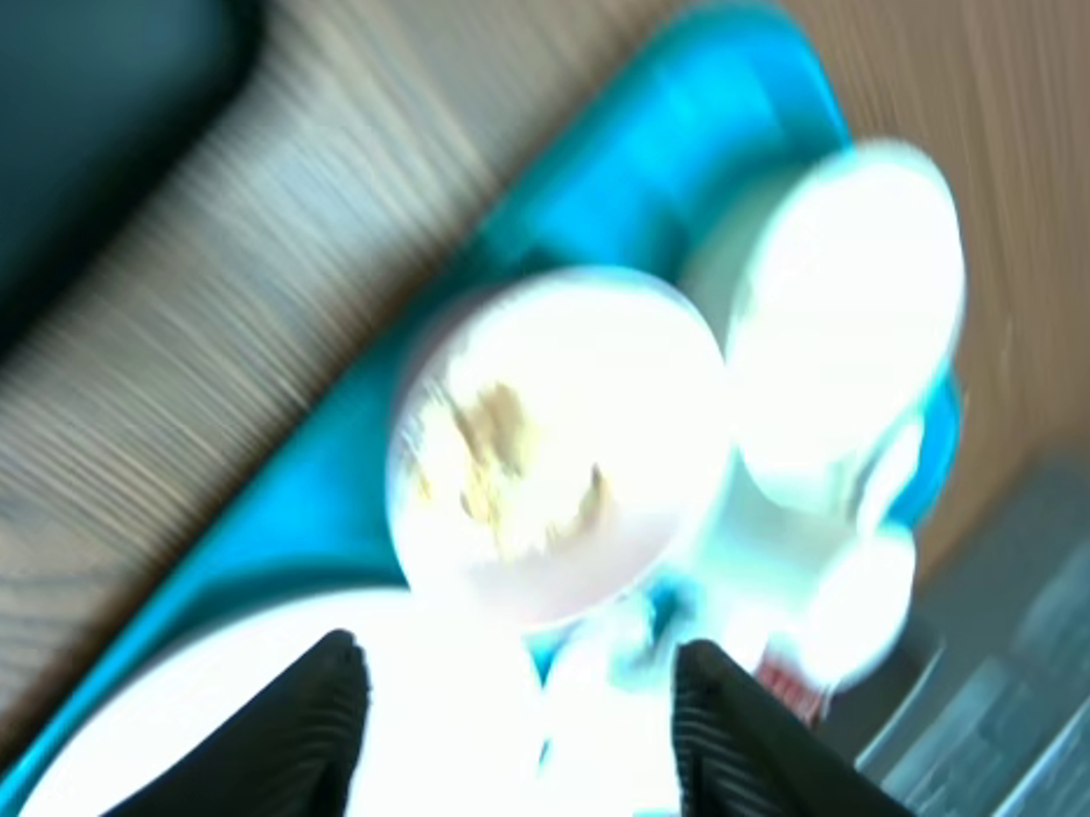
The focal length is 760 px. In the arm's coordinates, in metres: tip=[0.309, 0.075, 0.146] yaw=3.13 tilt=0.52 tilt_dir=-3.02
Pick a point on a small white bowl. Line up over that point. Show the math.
Small white bowl: pixel (591, 337)
Going straight down, the gripper lands at: (254, 338)
Offset right in the image ≈ 0.104 m
Offset up in the image ≈ -0.010 m
Image right, in the arm's axes = (cos(yaw), sin(yaw)) = (cos(3.13), sin(3.13)) = (-1.000, 0.012)
Image up, in the arm's axes = (-sin(yaw), cos(yaw)) = (-0.012, -1.000)
Move = offset right × image right + offset up × image up = 0.104 × (-1.000, 0.012) + (-0.010) × (-0.012, -1.000) = (-0.104, 0.011) m
New position = tip + move = (0.309, 0.075) + (-0.104, 0.011) = (0.205, 0.086) m
Distance to move = √((-0.104)² + 0.011²) = 0.105 m
Lined up before the move (within 0.02 m)? 0.105 ≥ 0.02, so no
